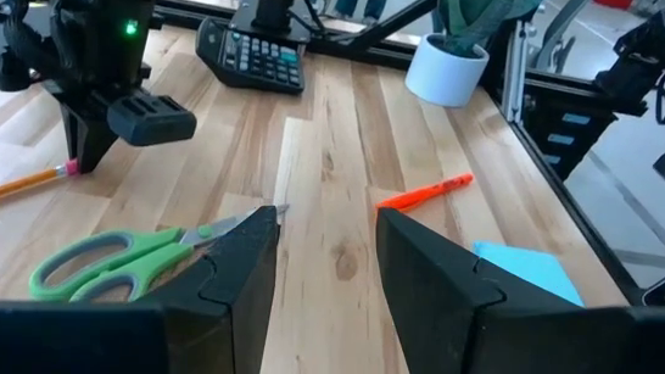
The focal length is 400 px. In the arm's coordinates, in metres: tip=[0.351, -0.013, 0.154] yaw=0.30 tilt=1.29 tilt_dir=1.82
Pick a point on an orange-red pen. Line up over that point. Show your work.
Orange-red pen: pixel (412, 197)
Where the gripper would land: below the picture
Offset right in the picture ≈ 0.130 m
Offset up in the picture ≈ 0.211 m
Picture right, in the arm's axes = (cos(yaw), sin(yaw)) = (cos(0.30), sin(0.30)) = (0.955, 0.296)
Picture up, in the arm's axes = (-sin(yaw), cos(yaw)) = (-0.296, 0.955)
Move = offset right * picture right + offset up * picture up = 0.130 * (0.955, 0.296) + 0.211 * (-0.296, 0.955) = (0.062, 0.240) m
Target = tip + move = (0.351, -0.013) + (0.062, 0.240) = (0.413, 0.227) m
Length of the move = sqrt(0.062^2 + 0.240^2) = 0.248 m
Already lined up (within 0.02 m)? 0.248 >= 0.02, so no
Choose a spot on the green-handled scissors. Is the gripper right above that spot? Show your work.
Green-handled scissors: pixel (152, 252)
Where the gripper would land: below the picture
Offset right in the picture ≈ -0.091 m
Offset up in the picture ≈ 0.113 m
Picture right, in the arm's axes = (cos(yaw), sin(yaw)) = (cos(0.30), sin(0.30)) = (0.955, 0.296)
Picture up, in the arm's axes = (-sin(yaw), cos(yaw)) = (-0.296, 0.955)
Move = offset right * picture right + offset up * picture up = -0.091 * (0.955, 0.296) + 0.113 * (-0.296, 0.955) = (-0.120, 0.081) m
Target = tip + move = (0.351, -0.013) + (-0.120, 0.081) = (0.231, 0.068) m
Length of the move = sqrt((-0.120)^2 + 0.081^2) = 0.145 m
Lined up (within 0.02 m)? 0.145 >= 0.02, so no
